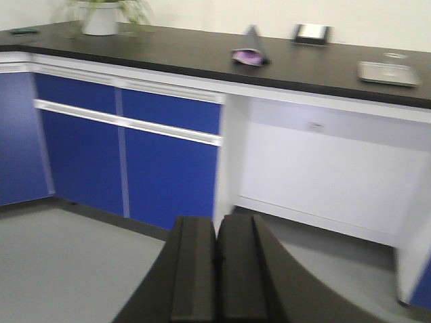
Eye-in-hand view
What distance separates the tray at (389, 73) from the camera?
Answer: ~101 centimetres
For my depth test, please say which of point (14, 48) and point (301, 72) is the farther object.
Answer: point (14, 48)
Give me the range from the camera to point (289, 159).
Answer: ~146 centimetres
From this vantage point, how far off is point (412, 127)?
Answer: ~121 centimetres
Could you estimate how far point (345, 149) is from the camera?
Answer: ~134 centimetres
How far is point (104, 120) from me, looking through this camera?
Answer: ~127 centimetres
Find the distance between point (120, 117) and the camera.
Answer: ~124 centimetres
